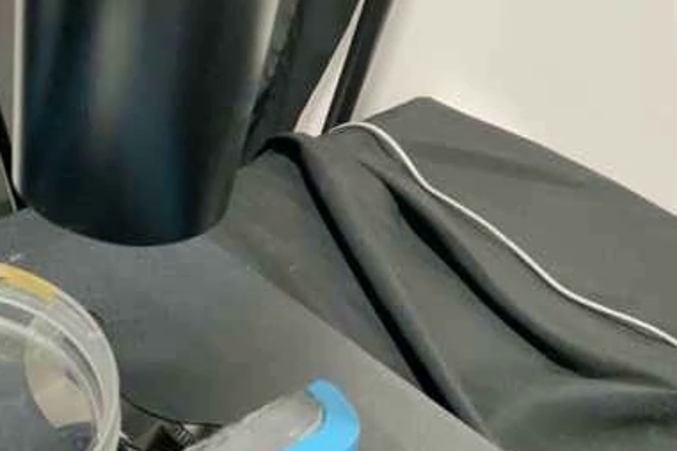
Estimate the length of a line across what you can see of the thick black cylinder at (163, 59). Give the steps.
Physical span ≈ 4.2 cm
Edges: (24, 55), (262, 63)
Apparent span = √((262 − 24)² + (63 − 55)²) = 238 px
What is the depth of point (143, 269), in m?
0.274
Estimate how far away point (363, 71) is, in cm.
97.8
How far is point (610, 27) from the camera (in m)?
0.799
